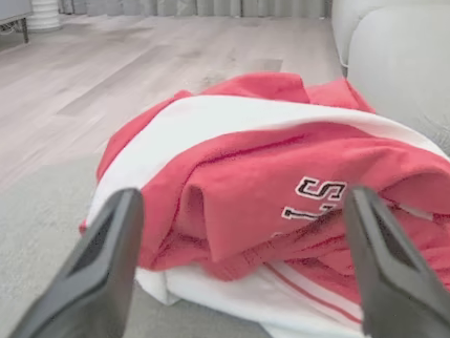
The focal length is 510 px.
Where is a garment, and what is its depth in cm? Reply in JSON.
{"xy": [243, 156], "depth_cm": 22.3}
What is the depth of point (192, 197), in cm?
22.2
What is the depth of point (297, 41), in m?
2.79
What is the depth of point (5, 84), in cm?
207.9
